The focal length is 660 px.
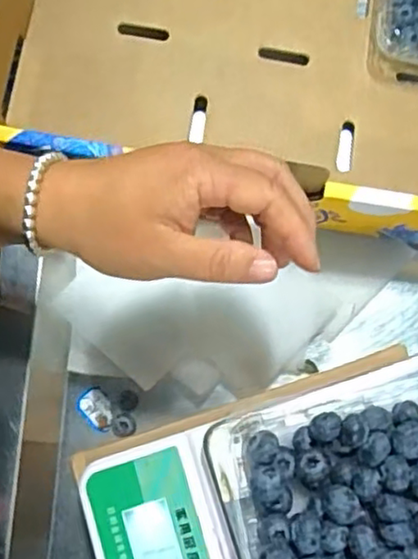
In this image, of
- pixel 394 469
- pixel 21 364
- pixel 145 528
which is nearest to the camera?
pixel 394 469

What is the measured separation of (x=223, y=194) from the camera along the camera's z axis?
299 mm

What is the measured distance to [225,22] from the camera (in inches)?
20.19

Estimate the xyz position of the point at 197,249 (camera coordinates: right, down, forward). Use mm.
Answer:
(-5, -13, 295)

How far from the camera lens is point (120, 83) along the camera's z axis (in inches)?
19.91

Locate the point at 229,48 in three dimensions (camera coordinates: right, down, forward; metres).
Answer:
(0.016, -0.177, 0.507)

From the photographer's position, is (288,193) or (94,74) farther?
(94,74)

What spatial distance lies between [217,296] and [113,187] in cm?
16.8

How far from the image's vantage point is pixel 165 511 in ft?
1.102

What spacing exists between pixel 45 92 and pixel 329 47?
0.220 meters

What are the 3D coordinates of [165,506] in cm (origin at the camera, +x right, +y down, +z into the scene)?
(-2.2, 11.5, 33.6)

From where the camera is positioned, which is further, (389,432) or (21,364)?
(21,364)

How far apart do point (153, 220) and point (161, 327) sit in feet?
0.559

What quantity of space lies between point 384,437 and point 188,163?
0.155 meters

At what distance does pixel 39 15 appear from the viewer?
0.510 meters

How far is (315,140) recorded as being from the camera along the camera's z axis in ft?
1.618

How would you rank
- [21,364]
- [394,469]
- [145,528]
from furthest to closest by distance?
[21,364], [145,528], [394,469]

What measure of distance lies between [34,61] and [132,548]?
14.20 inches

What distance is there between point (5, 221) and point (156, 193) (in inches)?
2.95

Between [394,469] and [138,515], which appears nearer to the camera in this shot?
[394,469]

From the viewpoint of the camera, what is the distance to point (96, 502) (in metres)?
0.343

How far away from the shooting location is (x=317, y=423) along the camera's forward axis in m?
0.306

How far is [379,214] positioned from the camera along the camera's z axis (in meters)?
0.420
